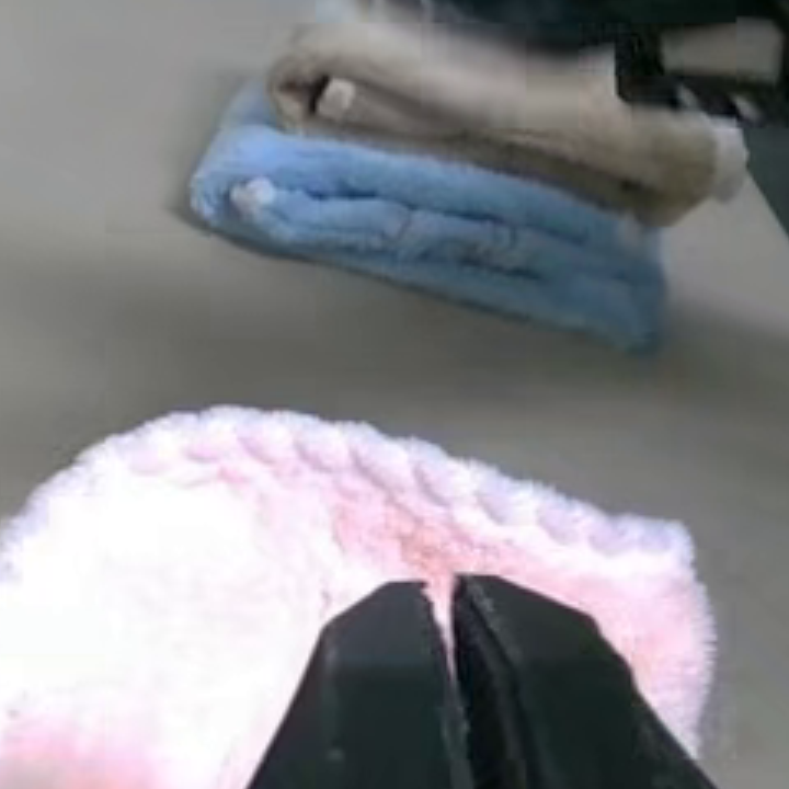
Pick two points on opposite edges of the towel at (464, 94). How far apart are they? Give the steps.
Physical size ≈ 14.3 cm
Opposite edges: (287, 47), (745, 169)
Size in the image = √((745 - 287)² + (169 - 47)²) = 474 px
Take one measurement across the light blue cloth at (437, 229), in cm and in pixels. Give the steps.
Physical size ≈ 14.9 cm
Opposite edges: (207, 149), (663, 308)
Size in the image = √((663 - 207)² + (308 - 149)²) = 483 px
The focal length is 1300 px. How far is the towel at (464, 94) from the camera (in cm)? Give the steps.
Distance from the camera = focal length · physical size / size in the image = 1300 · 14.3 / 474 = 39.2 cm
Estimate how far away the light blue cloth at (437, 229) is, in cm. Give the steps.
Distance from the camera = focal length · physical size / size in the image = 1300 · 14.9 / 483 = 40.1 cm
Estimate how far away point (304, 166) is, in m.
0.385
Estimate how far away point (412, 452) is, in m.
0.179
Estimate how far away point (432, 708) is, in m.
0.077
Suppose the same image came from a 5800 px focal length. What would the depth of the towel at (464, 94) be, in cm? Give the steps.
Distance from the camera = focal length · physical size / size in the image = 5800 · 14.3 / 474 = 175.0 cm
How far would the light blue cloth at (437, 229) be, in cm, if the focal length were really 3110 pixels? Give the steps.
Distance from the camera = focal length · physical size / size in the image = 3110 · 14.9 / 483 = 95.9 cm
